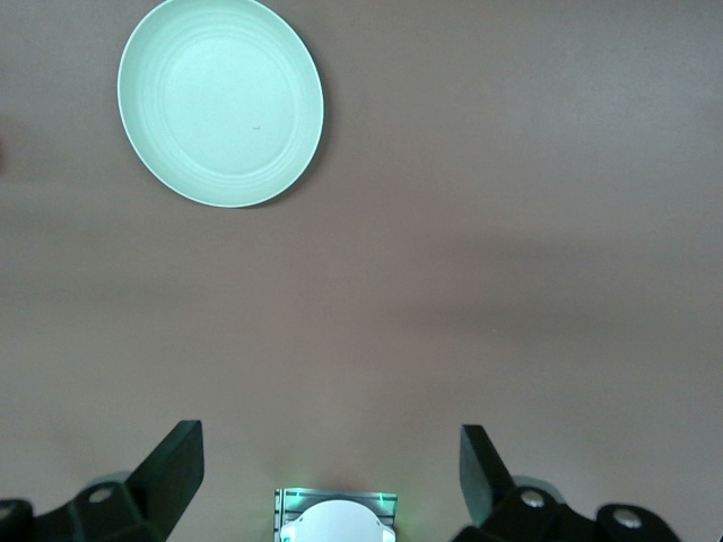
How far is point (655, 127) from me, looking through this camera? I need it in inches. Just the number.
Answer:
20.8
How far is point (231, 462) from me, looking through this camera? I need it in inches. Just the number.
Answer:
26.5
How far is point (330, 104) from me, looking through this camera? I need it in inches. Just the number.
Answer:
20.1
How far is point (19, 347) from me, looking through this camera? I need it in inches. Just the number.
Answer:
23.6
How far is point (636, 252) from me, looking through this camera? I need it in inches. Just the number.
Answer:
22.8
